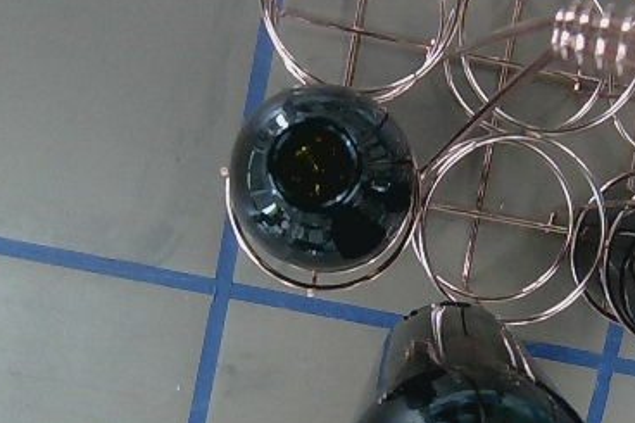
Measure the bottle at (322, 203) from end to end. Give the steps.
Real size ≈ 7.0 cm
Opposite edges: (322, 85), (322, 270)
Size in the image = 270 - 85 = 185 px
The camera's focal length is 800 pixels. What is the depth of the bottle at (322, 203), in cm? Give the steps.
Distance = focal length × real size / size in the image = 800 × 7.0 / 185 = 30.3 cm
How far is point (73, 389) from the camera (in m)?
0.47
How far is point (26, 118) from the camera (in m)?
0.44
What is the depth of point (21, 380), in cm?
46.4
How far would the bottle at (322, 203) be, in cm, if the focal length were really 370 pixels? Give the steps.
Distance = focal length × real size / size in the image = 370 × 7.0 / 185 = 14.0 cm
